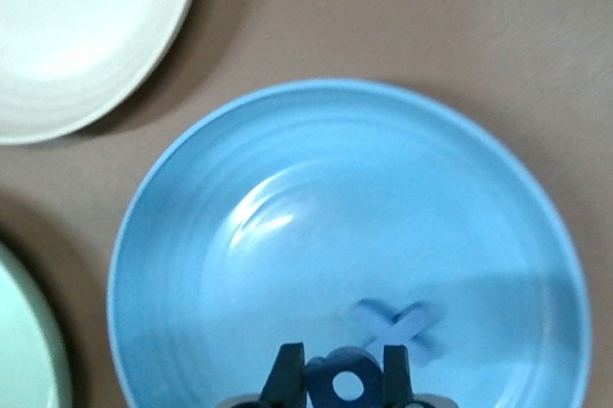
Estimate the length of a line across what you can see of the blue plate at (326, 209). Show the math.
Physical size ≈ 18.6 cm
Edge pixels: (115, 250), (577, 262)
Apparent size = √((577 − 115)² + (262 − 250)²) = 462 px
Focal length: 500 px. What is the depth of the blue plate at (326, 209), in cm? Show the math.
Depth = focal length × physical size ÷ apparent size = 500 × 18.6 ÷ 462 = 20.1 cm
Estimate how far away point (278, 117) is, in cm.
20.3
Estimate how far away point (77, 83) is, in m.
0.23
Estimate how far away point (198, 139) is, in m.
0.20
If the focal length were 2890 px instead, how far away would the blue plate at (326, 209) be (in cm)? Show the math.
Depth = focal length × physical size ÷ apparent size = 2890 × 18.6 ÷ 462 = 116.4 cm
